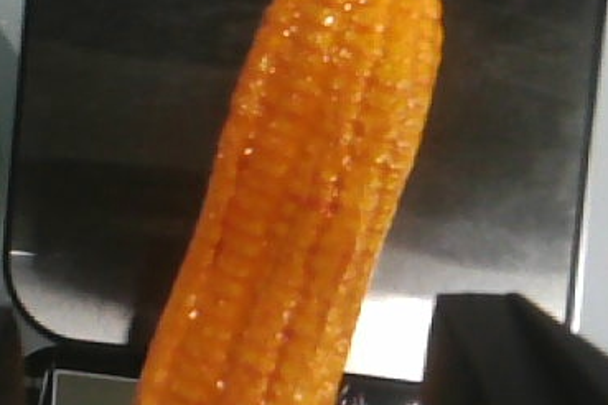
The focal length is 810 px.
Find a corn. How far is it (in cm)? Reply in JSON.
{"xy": [236, 392], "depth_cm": 16.2}
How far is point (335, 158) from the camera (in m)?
0.161
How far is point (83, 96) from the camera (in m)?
0.204
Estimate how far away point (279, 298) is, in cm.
16.1
